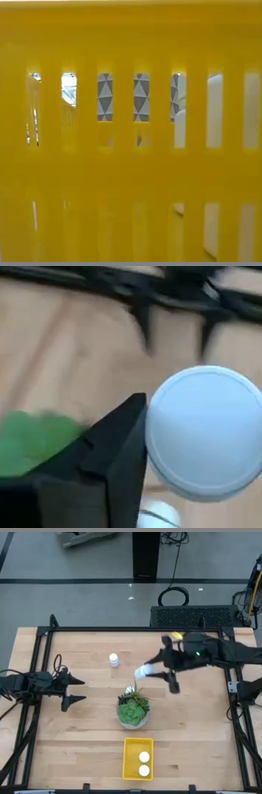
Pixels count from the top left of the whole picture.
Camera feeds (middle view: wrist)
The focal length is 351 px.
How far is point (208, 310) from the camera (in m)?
0.471
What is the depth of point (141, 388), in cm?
52.6
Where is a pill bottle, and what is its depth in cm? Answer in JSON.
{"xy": [208, 431], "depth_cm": 10.3}
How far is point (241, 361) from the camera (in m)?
0.602
